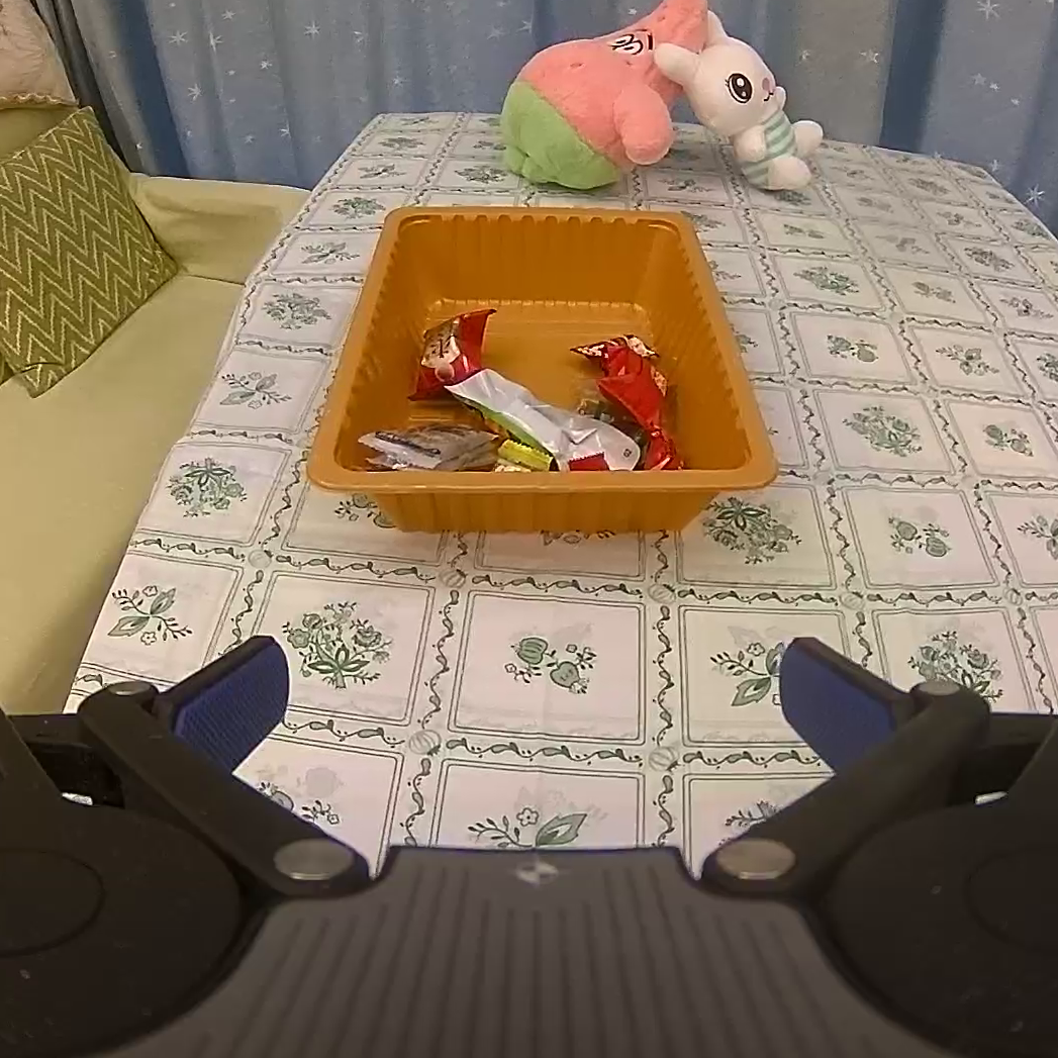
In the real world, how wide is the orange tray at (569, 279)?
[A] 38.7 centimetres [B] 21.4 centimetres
[B] 21.4 centimetres

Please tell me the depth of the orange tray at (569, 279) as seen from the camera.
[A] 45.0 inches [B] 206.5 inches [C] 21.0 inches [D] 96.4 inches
[C] 21.0 inches

